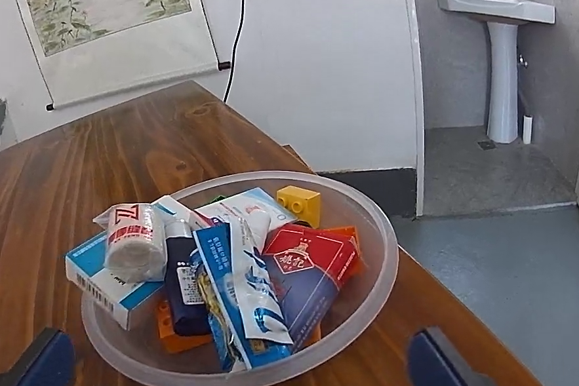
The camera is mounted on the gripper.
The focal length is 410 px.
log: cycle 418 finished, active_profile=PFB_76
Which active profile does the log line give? The active profile is PFB_76.
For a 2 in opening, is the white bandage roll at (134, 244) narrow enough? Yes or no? Yes
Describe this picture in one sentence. A clear plastic bowl full of small boxes, packets, toy bricks and a wrapped white roll sits on a wooden table, with a hanging picture on the wall and a sink in the background.
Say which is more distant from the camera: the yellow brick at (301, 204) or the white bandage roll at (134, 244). The yellow brick
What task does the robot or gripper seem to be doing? It seems to be about to pick items out of the bowl or add to them.
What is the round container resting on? a wooden table
